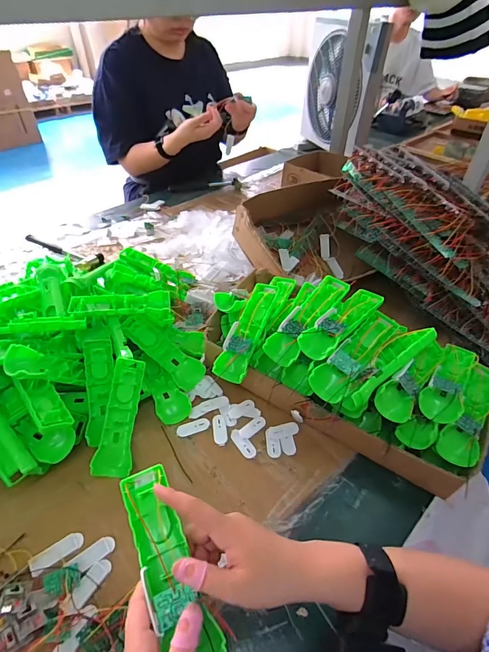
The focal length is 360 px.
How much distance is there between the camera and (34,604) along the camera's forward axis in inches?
14.61

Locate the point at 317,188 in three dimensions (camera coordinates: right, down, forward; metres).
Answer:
(0.167, -0.313, 0.830)

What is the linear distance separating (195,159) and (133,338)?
2.789ft

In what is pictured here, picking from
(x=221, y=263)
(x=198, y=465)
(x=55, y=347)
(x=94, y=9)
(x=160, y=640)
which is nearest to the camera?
(x=94, y=9)

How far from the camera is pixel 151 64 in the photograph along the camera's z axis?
1068 mm

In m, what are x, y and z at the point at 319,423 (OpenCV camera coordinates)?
(0.114, 0.150, 0.552)

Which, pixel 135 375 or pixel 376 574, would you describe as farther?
pixel 135 375

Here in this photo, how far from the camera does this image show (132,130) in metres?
1.073

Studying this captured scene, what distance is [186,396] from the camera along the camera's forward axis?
0.563 metres

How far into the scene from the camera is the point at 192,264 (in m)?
0.834

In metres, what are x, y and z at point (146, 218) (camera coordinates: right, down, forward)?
(-0.277, -0.304, 1.028)

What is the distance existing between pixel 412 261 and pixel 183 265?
0.487 meters

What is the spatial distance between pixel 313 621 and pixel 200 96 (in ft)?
4.270

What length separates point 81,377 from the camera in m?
0.546

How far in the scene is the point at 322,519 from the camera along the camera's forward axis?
465mm

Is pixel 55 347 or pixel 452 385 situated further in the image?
pixel 55 347

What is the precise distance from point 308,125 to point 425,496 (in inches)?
52.55

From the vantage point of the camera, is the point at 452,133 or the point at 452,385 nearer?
the point at 452,385

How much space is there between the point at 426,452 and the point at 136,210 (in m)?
0.950

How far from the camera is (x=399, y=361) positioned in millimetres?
472

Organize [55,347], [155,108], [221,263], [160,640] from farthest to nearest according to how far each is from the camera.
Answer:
[155,108] → [221,263] → [55,347] → [160,640]

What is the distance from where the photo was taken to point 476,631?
0.981ft

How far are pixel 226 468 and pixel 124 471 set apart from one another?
139mm
